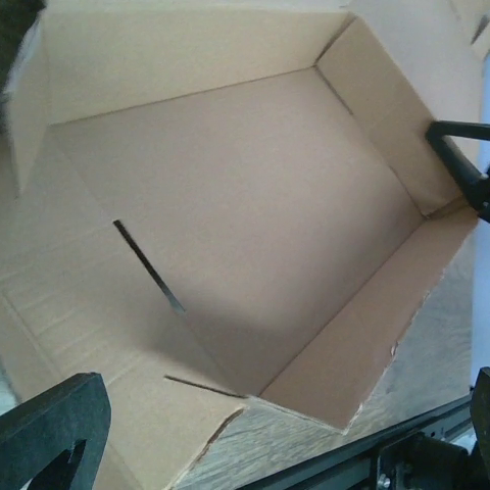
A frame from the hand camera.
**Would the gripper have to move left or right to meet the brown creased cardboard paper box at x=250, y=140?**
left

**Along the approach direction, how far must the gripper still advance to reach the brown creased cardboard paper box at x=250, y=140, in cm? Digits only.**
23.5

